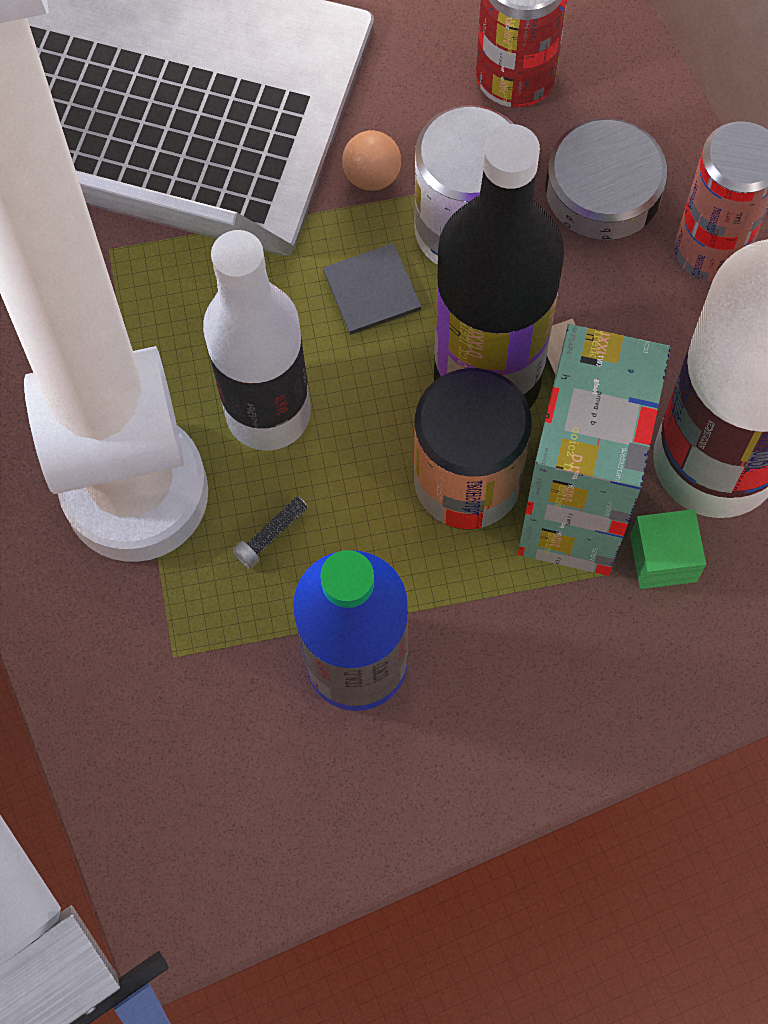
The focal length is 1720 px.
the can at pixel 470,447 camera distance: 107.6 cm
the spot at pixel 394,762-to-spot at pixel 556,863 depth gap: 60.0 cm
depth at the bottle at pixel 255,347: 105.2 cm
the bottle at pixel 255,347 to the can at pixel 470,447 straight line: 14.8 cm
